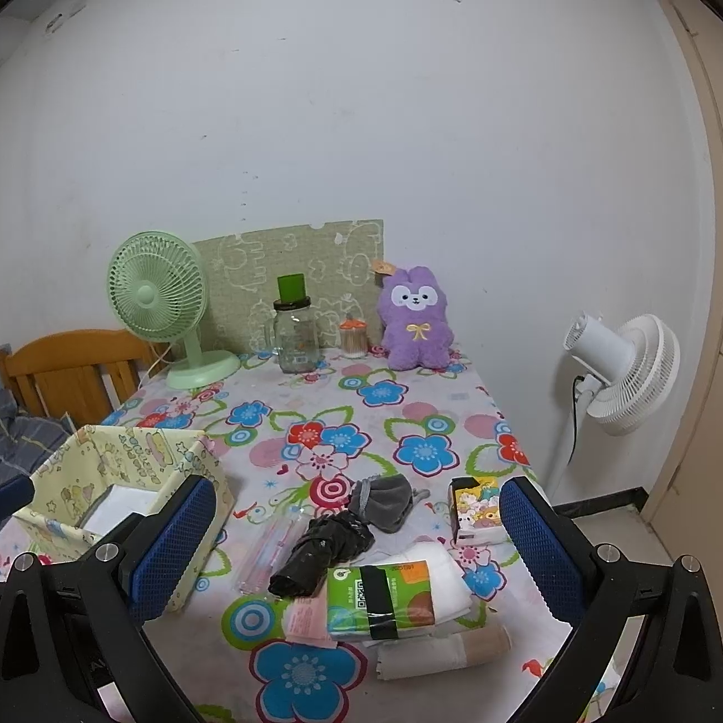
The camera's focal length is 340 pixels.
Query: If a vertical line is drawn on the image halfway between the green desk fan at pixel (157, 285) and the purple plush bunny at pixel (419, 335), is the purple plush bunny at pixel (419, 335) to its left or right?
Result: right
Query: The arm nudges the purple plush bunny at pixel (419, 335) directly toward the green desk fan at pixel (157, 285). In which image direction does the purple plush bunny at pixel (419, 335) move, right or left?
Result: left
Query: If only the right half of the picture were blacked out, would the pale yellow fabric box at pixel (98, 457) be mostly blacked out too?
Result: no
